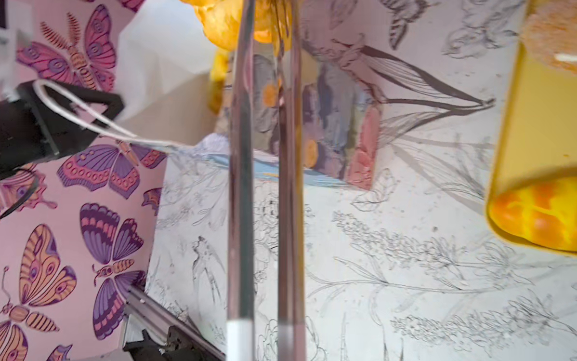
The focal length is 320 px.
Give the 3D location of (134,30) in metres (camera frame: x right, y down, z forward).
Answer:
(-0.176, -0.157, 0.377)

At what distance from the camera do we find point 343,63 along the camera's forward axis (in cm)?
51.3

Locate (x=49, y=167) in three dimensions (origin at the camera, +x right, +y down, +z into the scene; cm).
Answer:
(-50.5, -2.4, 66.2)

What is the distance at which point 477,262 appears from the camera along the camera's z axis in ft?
1.181

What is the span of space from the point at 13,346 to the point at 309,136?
2.548ft

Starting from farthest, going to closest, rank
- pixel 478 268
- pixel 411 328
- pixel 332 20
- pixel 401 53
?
pixel 332 20 → pixel 401 53 → pixel 411 328 → pixel 478 268

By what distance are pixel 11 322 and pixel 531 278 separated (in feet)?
2.943

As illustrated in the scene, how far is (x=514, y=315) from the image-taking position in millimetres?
331

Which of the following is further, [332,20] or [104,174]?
[104,174]

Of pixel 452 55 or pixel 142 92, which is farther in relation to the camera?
pixel 452 55

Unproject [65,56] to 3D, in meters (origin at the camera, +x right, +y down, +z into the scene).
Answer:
(-0.467, -0.238, 0.677)

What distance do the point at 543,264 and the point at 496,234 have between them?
0.047 meters

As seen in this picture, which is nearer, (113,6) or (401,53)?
(401,53)

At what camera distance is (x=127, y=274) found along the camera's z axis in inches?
31.97

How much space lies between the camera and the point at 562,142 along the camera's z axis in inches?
13.10

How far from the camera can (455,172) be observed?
1.279 ft

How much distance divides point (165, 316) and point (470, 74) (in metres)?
0.696

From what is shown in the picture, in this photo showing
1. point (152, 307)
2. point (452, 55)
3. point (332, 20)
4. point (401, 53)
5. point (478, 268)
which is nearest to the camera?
point (478, 268)

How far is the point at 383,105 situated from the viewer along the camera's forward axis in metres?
0.461

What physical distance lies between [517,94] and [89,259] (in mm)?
848

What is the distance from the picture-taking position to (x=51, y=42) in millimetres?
657

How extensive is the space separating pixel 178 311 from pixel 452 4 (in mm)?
687

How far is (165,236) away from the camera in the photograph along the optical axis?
747 millimetres
